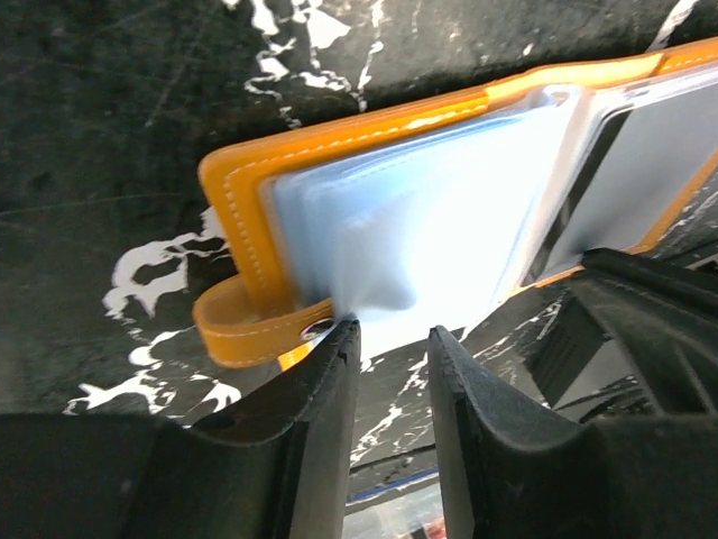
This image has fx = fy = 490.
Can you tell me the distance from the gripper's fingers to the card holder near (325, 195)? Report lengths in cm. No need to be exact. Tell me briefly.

Right now, the card holder near (325, 195) is 6 centimeters from the gripper tips.

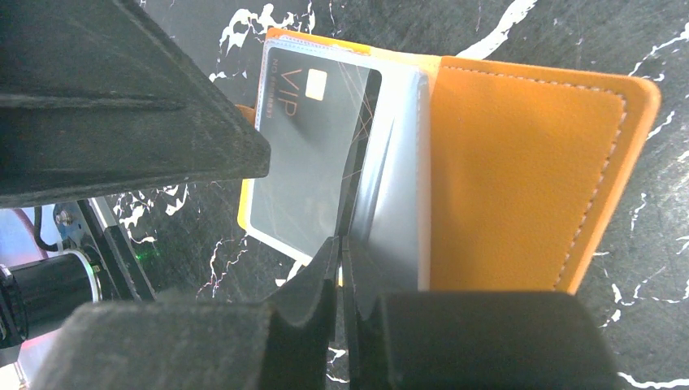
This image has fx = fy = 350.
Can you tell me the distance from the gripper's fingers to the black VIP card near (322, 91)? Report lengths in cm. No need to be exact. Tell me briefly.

Right now, the black VIP card near (322, 91) is 6 centimeters from the gripper tips.

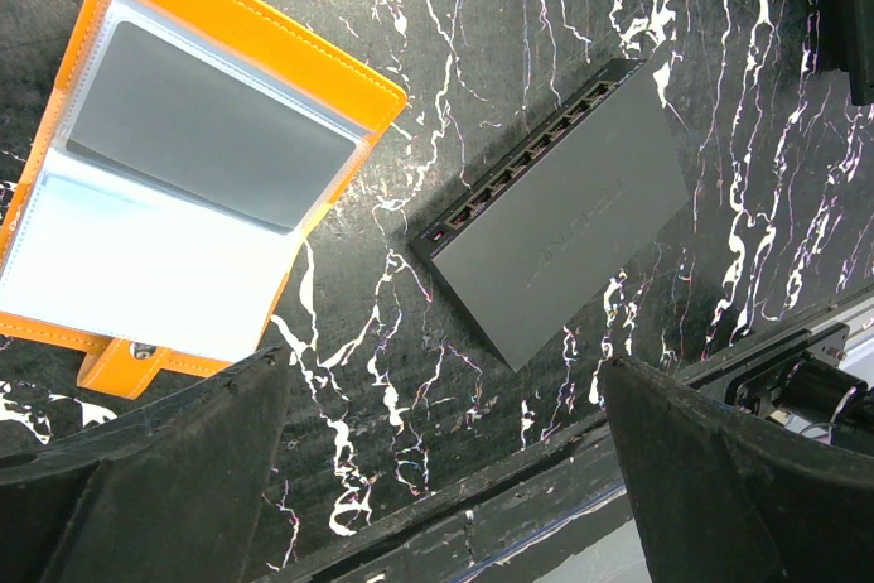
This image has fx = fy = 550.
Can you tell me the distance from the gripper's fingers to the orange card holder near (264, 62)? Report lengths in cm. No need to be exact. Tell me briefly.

Right now, the orange card holder near (264, 62) is 12 centimeters from the gripper tips.

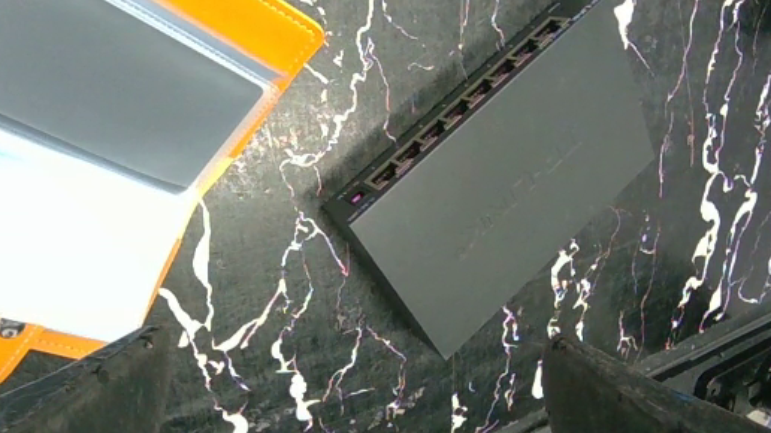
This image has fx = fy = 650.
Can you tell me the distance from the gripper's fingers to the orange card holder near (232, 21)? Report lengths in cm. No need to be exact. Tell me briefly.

Right now, the orange card holder near (232, 21) is 11 centimeters from the gripper tips.

